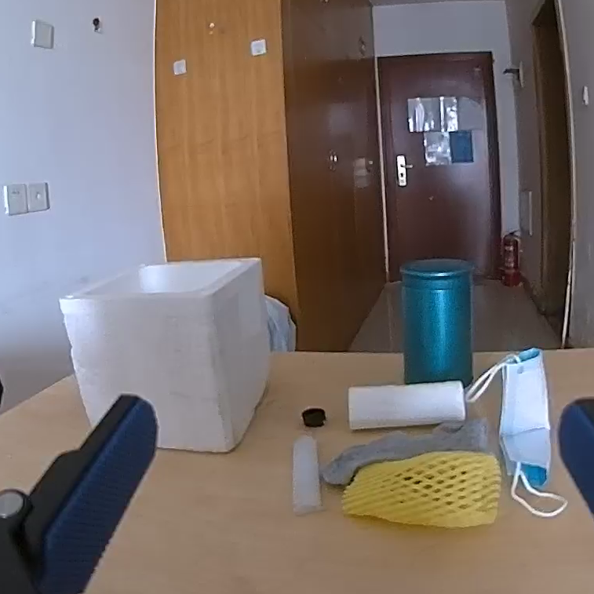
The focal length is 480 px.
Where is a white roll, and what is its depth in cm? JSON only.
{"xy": [419, 402], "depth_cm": 46.0}
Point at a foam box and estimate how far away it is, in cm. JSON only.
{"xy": [180, 335], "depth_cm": 40.3}
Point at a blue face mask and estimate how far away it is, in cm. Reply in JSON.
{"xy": [523, 402], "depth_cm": 40.1}
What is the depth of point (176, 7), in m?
1.738
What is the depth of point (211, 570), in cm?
27.1
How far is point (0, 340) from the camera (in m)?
1.060
